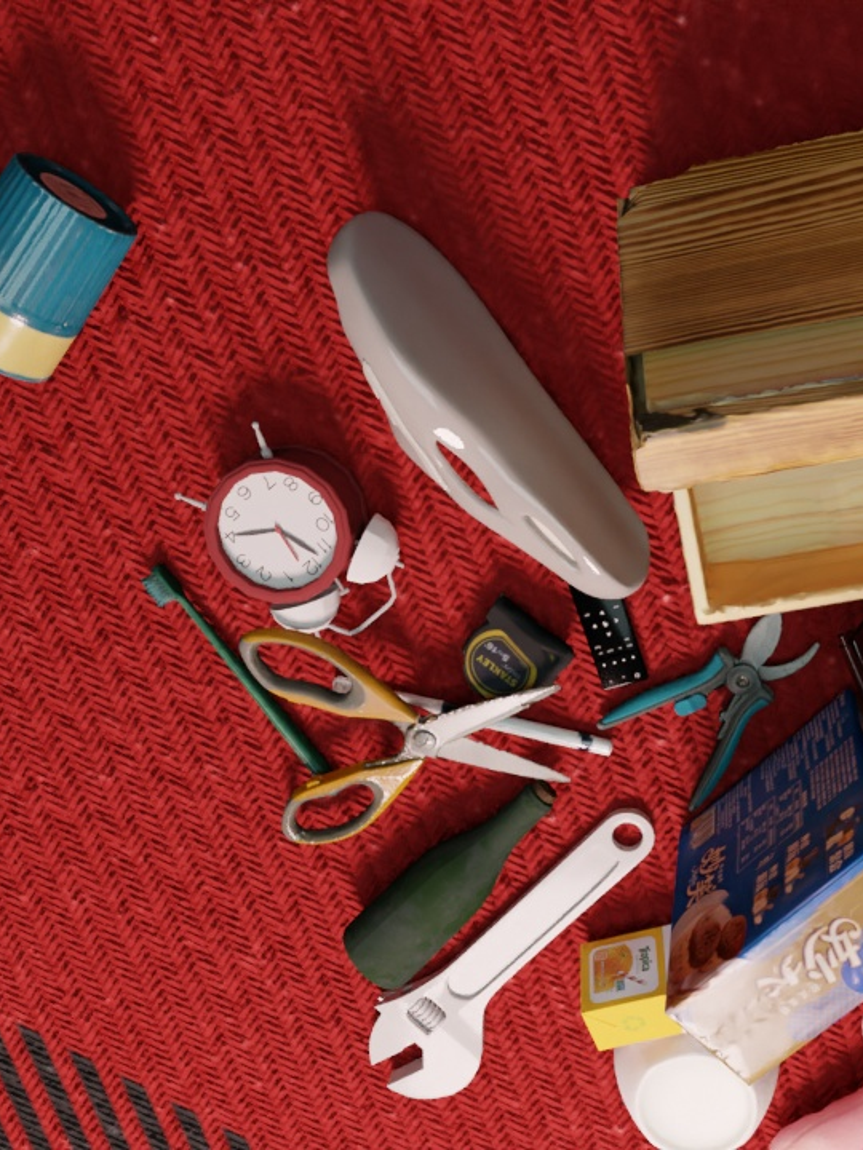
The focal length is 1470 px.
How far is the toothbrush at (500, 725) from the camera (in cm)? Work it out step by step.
Edge pixels: (332, 684), (613, 749)
True size across the line of sight ≈ 18.7 cm
Size in the image = √((613 − 332)² + (749 − 684)²) = 288 px
Distance from the camera = focal length × true size / size in the image = 1470 × 18.7 / 288 = 95.4 cm
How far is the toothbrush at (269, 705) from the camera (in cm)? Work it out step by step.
Edge pixels: (150, 570), (322, 774)
True size across the line of sight ≈ 17.3 cm
Size in the image = √((322 − 150)² + (774 − 570)²) = 267 px
Distance from the camera = focal length × true size / size in the image = 1470 × 17.3 / 267 = 95.2 cm
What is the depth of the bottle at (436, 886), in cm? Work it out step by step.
Edge pixels: (359, 972), (548, 784)
True size across the line of sight ≈ 17.6 cm
Size in the image = √((548 − 359)² + (972 − 784)²) = 267 px
Distance from the camera = focal length × true size / size in the image = 1470 × 17.6 / 267 = 96.9 cm
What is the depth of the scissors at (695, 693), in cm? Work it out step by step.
Edge pixels: (599, 725), (818, 645)
True size across the line of sight ≈ 14.9 cm
Size in the image = √((818 − 599)² + (725 − 645)²) = 233 px
Distance from the camera = focal length × true size / size in the image = 1470 × 14.9 / 233 = 94.0 cm
